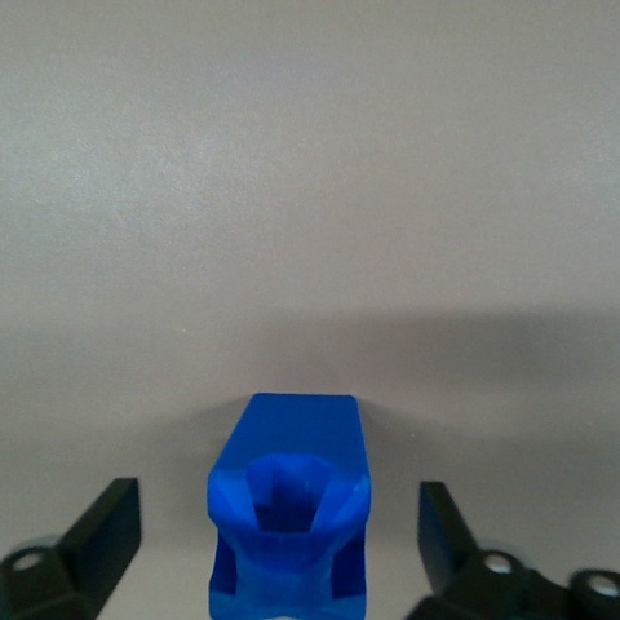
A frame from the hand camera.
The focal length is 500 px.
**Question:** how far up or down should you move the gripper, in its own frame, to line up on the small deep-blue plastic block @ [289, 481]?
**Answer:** 5 mm up

